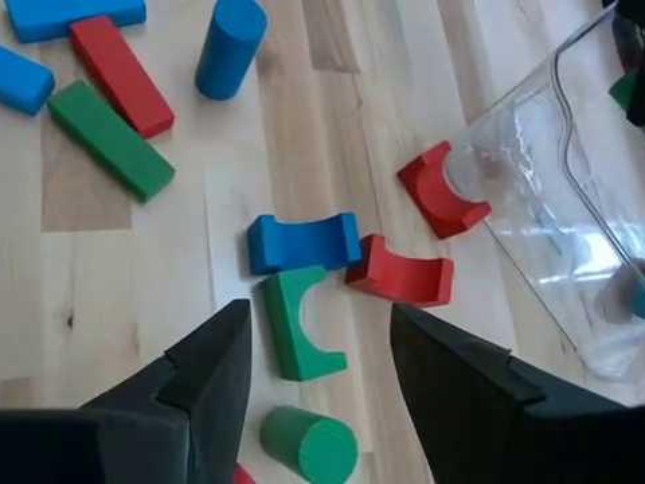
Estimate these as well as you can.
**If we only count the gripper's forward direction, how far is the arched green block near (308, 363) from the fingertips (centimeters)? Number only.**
10.0

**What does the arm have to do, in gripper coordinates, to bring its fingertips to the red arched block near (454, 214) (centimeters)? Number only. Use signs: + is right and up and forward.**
[10.5, -3.1, 19.4]

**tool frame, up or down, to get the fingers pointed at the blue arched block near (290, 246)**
down

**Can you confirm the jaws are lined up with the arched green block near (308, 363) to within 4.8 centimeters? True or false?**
False.

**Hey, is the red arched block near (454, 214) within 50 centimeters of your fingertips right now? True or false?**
True.

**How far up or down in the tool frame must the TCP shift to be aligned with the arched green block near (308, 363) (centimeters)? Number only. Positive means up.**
-8.6

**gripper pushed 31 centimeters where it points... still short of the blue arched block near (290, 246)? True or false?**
False.

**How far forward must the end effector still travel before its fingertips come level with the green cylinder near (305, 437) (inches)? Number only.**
2.1

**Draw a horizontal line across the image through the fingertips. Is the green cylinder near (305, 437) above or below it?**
Below.

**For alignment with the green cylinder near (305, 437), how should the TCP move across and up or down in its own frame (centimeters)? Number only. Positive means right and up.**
[-0.3, -9.2]

